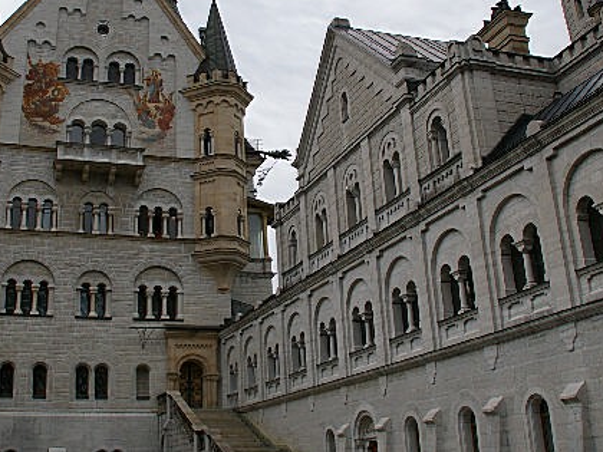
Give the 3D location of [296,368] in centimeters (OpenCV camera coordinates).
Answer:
(-26, 604, 3278)

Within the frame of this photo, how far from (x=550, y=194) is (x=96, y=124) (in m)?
30.7

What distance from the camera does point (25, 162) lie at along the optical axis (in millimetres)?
40826

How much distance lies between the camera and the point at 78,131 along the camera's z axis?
42.7 metres

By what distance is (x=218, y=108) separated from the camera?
1752 inches

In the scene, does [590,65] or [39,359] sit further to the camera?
[39,359]

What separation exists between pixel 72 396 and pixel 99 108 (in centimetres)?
1640

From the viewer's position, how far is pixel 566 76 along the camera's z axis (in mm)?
25629

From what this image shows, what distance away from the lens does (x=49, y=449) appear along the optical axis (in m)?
36.8

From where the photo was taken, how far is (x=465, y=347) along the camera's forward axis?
21391 mm

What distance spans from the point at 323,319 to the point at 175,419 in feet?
32.7

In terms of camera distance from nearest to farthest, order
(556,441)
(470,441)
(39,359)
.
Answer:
(556,441), (470,441), (39,359)

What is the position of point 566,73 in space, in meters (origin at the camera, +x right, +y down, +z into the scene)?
(8.78, -5.09, 25.62)

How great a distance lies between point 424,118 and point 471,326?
8128 millimetres

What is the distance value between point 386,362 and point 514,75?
10.4m

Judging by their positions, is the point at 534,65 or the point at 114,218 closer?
the point at 534,65

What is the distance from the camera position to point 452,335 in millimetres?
22403

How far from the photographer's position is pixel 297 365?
32806mm

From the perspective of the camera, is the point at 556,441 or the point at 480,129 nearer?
the point at 556,441

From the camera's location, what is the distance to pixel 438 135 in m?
25.9

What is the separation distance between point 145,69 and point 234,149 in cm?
749

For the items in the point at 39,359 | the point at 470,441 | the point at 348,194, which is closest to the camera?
the point at 470,441

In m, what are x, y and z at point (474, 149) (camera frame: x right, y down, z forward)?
(5.28, -2.35, 23.57)
